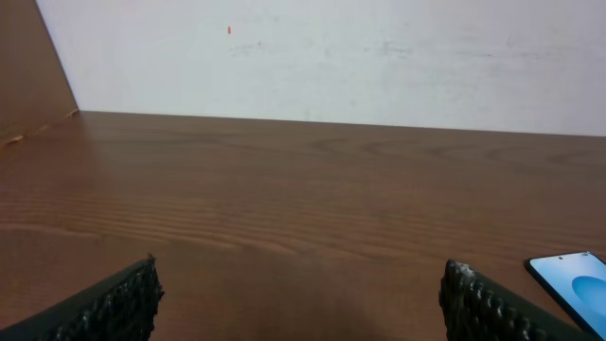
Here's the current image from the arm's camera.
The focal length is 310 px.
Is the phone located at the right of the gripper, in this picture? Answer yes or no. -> yes
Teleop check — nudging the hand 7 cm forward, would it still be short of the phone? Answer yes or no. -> yes
